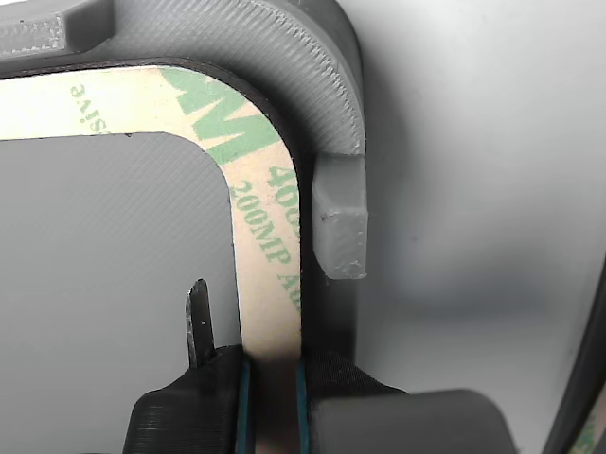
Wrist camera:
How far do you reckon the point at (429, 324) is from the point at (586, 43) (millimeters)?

98 mm

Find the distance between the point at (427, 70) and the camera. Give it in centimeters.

15.6 cm

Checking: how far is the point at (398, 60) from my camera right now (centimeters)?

15.5 cm

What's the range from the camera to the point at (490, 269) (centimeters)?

18.5 cm

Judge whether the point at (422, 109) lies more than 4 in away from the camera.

yes

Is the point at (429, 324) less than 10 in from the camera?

yes

